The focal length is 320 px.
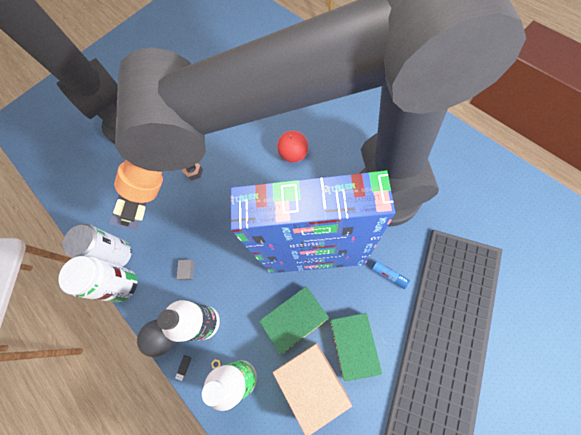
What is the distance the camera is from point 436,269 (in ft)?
1.981

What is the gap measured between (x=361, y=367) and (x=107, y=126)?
2.573 ft

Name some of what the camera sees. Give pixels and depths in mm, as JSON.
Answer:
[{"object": "plug", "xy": [183, 367], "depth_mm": 597}, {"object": "block", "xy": [185, 270], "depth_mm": 652}, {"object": "box", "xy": [312, 389], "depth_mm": 490}, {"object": "nut", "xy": [194, 173], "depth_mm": 726}]

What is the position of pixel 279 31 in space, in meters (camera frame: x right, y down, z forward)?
(-0.011, -0.193, 0.329)

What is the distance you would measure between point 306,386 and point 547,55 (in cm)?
166.0

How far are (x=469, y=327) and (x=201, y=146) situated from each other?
1.782 feet

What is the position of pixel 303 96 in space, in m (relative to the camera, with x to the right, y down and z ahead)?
(0.013, -0.127, 0.333)

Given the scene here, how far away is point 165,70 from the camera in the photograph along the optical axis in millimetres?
393

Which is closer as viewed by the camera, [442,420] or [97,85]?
[442,420]

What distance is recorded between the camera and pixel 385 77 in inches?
12.08

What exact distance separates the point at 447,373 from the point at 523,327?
6.64 inches

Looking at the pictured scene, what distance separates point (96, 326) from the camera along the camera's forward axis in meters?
1.490

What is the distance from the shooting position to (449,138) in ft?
2.344

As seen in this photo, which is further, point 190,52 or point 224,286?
point 190,52

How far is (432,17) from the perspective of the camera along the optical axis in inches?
9.52

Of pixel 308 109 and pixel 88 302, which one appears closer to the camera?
pixel 308 109

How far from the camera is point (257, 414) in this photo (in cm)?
56.6

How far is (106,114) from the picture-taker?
2.331 feet
